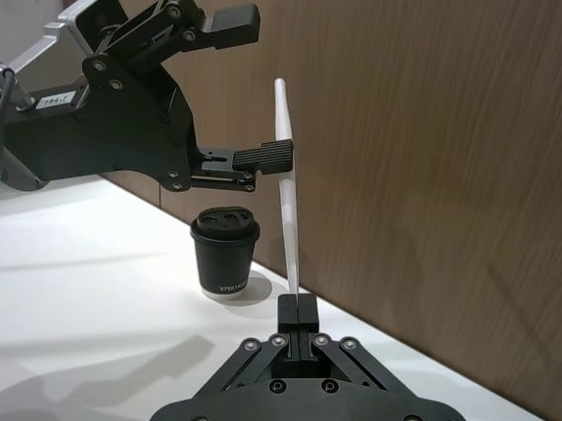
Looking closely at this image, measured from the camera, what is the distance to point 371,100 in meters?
0.416

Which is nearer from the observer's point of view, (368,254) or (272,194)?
(368,254)

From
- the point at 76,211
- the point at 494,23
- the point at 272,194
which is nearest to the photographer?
the point at 494,23

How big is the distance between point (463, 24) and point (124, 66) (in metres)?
0.305

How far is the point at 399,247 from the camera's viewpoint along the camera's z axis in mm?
437

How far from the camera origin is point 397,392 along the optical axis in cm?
12.5

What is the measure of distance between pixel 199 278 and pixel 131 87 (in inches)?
14.23

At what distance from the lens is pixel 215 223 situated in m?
0.473

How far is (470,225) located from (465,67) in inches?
5.85

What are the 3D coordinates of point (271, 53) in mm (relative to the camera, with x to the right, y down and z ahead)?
(-12, -198, 488)

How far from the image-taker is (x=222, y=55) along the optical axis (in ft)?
1.786

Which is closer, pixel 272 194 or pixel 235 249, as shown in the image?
pixel 235 249

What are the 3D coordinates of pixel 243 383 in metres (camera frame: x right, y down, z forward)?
(-0.013, 0.060, 0.131)

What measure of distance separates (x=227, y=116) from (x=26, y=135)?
15.17 inches

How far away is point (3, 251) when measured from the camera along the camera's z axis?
0.555 meters

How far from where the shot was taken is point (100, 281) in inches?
20.16

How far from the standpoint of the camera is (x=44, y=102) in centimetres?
19.7

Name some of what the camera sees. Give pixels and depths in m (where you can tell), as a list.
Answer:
- table [74,278]: 0.511 m
- white straw [285,195]
- black cup [224,254]: 0.463 m
